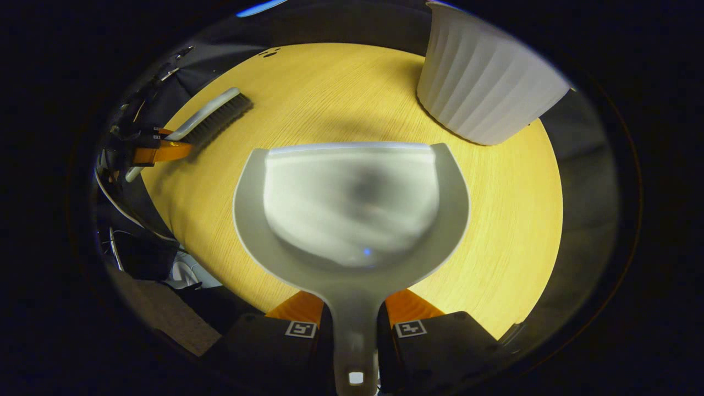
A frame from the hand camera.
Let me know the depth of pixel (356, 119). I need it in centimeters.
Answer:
22.6 centimeters
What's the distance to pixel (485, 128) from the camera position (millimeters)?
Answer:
166 millimeters
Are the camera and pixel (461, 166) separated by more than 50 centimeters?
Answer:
no
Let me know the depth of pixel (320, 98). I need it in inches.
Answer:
9.5 inches
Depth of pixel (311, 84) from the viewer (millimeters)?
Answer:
256 millimeters
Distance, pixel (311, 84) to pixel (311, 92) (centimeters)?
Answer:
3.1 centimeters
